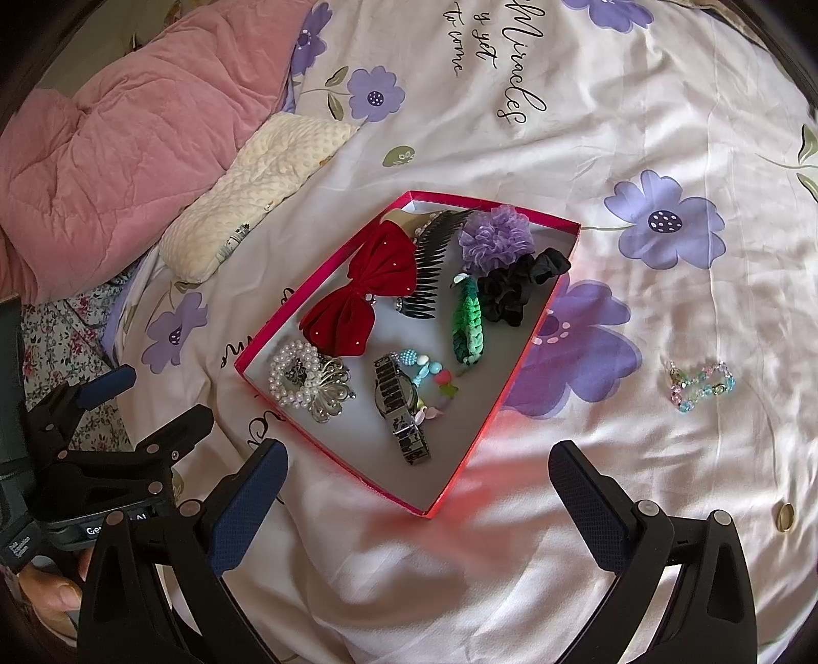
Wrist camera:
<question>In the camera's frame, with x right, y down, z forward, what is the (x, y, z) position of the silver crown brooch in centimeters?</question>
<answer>(-6.4, 3.5, 23.4)</answer>
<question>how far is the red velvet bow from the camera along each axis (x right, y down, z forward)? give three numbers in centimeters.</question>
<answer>(-2.9, -7.0, 25.6)</answer>
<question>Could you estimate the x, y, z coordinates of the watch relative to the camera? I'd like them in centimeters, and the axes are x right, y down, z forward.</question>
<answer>(-1.1, 3.6, 20.4)</answer>
